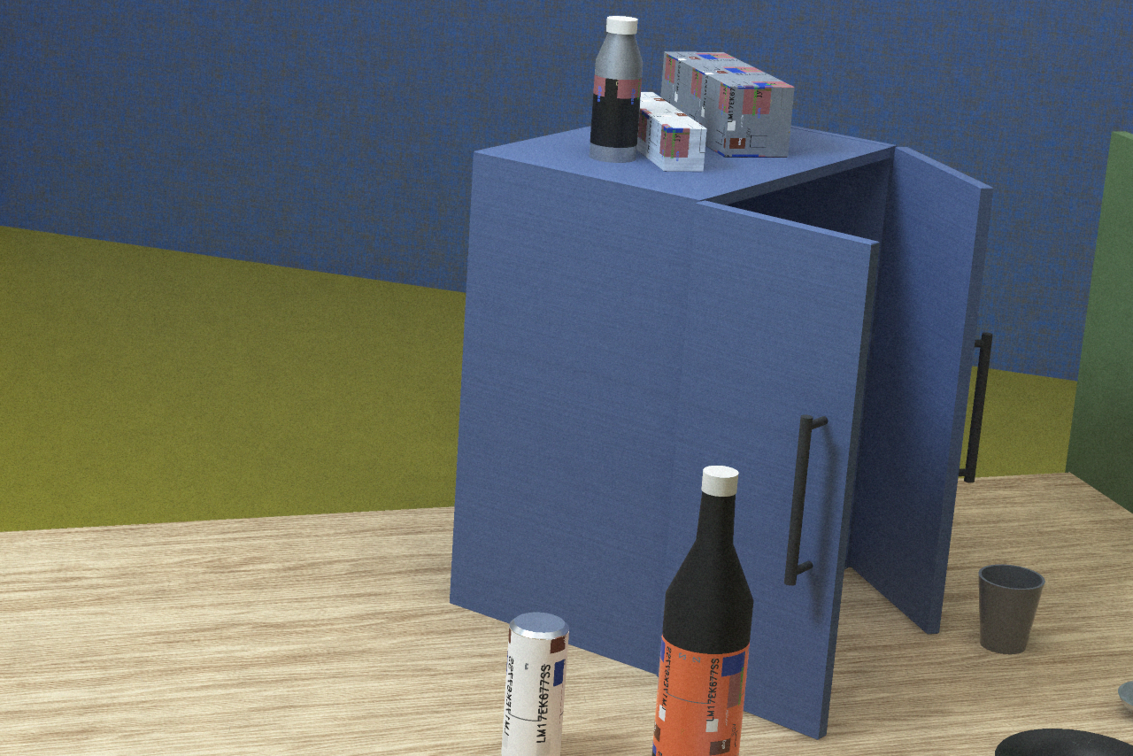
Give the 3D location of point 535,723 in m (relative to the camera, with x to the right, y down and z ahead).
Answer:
(-0.028, 0.305, 2.034)

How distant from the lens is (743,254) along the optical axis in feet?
6.862

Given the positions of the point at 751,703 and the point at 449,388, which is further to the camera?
the point at 449,388

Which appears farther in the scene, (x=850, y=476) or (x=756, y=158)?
(x=756, y=158)

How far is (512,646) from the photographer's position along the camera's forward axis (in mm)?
2025

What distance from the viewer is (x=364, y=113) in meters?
5.796

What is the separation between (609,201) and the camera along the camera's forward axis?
2.180 metres

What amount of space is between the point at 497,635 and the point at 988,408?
3046 millimetres

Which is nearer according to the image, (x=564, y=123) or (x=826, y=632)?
(x=826, y=632)

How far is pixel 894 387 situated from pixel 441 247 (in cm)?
346.5

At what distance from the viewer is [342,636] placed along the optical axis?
2.303 metres

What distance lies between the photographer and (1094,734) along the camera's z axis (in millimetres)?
2152

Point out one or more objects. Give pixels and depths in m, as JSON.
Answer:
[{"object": "cup", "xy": [1007, 606], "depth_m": 2.346}]

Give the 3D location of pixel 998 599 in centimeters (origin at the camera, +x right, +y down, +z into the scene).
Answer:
(44.0, 22.6, 234.8)

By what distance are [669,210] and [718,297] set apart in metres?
0.096

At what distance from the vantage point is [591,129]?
7.431 feet

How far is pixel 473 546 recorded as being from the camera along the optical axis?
236.8 cm

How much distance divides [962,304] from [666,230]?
0.345 metres
